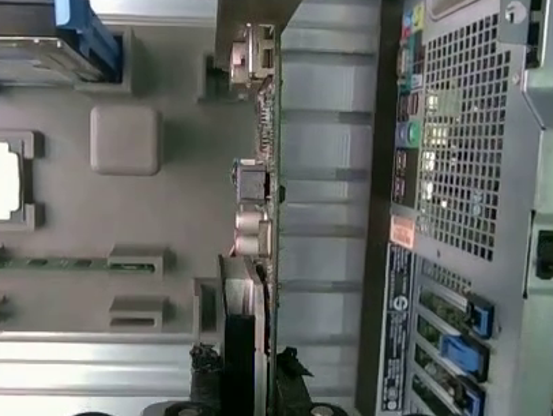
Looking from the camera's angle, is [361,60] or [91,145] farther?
[361,60]

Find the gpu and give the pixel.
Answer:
(249, 216)

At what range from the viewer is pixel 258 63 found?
13.8 cm

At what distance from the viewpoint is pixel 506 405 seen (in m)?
0.235

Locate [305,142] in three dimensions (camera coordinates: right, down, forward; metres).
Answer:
(0.020, -0.045, 0.375)

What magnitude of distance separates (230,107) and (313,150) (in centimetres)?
6.5

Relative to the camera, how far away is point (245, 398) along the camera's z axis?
0.442 feet

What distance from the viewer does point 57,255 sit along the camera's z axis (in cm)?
35.3

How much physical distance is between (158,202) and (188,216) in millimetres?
22

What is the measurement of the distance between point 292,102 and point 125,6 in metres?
0.129

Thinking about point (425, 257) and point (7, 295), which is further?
point (7, 295)

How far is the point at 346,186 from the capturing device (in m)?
0.383

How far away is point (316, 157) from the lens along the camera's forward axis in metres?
0.377

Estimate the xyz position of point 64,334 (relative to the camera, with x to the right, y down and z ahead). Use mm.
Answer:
(-149, 90, 365)

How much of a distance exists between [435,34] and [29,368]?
344mm

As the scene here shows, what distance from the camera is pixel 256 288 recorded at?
137mm

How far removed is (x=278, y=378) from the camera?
5.42 inches

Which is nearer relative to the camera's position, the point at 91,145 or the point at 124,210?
the point at 91,145
